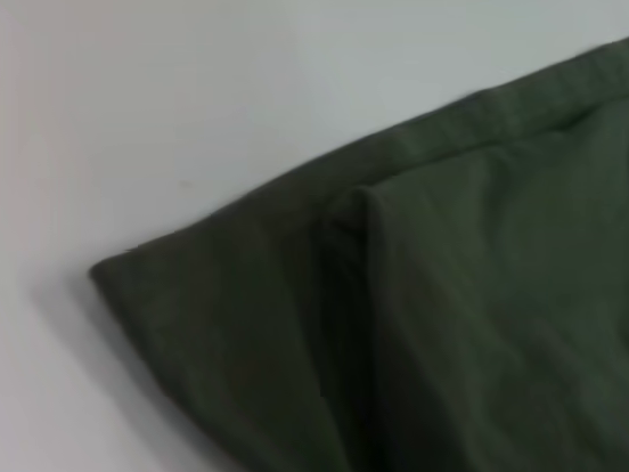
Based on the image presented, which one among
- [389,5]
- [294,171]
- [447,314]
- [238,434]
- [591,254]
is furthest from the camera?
[389,5]

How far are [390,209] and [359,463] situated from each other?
0.260 feet

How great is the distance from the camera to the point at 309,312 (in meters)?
0.219

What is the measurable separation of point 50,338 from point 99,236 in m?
0.034

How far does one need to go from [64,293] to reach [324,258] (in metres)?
0.082

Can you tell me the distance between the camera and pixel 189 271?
0.684 ft

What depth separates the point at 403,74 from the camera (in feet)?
0.994

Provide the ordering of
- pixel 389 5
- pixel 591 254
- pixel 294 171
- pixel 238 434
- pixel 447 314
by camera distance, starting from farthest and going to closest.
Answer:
pixel 389 5
pixel 591 254
pixel 294 171
pixel 447 314
pixel 238 434

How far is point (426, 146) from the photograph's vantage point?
27.8 centimetres

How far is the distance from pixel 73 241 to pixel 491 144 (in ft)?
0.588

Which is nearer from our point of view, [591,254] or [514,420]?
[514,420]

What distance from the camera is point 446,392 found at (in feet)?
0.664

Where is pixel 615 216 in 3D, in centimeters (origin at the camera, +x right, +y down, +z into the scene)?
(13.0, -0.9, 30.3)

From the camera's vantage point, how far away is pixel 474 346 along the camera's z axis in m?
0.218

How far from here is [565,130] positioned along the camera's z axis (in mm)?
320

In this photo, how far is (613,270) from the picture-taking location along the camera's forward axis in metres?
0.283

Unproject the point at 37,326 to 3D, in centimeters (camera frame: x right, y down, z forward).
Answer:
(-7.3, 2.4, 18.5)

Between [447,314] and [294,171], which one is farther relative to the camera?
[294,171]

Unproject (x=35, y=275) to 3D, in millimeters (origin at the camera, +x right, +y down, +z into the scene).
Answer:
(-76, 11, 191)

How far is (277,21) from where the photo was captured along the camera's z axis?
0.283 metres

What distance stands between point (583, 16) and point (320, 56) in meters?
0.197

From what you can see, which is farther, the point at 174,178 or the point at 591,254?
the point at 591,254

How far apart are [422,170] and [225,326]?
10.0 cm
